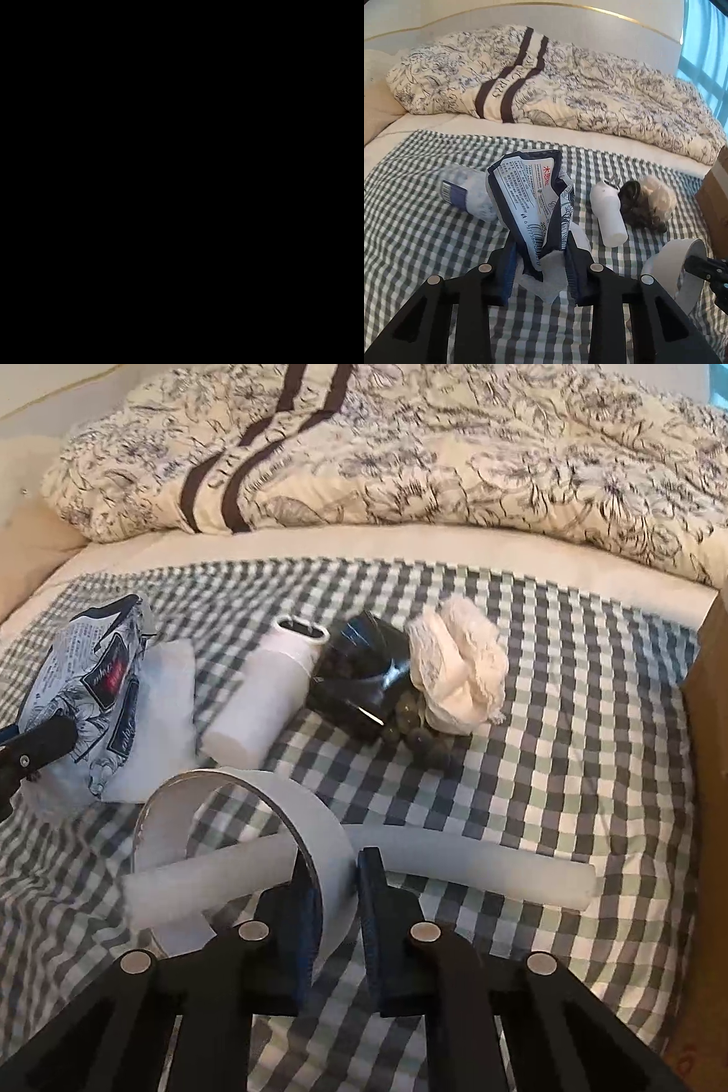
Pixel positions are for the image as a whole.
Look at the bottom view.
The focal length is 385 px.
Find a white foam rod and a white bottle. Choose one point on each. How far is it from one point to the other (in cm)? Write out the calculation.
White foam rod: at (462, 863), depth ≈ 15.7 cm
White bottle: at (263, 690), depth ≈ 19.9 cm
Difference in the image plane ≈ 12.5 cm
Depth difference = 19.9 − 15.7 = 4.2 cm
Distance = √(difference in the image plane² + depth difference²) = √(12.5² + 4.2²) = 13.2 cm
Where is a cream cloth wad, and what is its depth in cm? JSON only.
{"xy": [462, 664], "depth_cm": 16.3}
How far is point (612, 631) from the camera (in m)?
0.212
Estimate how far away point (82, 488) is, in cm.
51.8
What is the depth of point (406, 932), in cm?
7.9
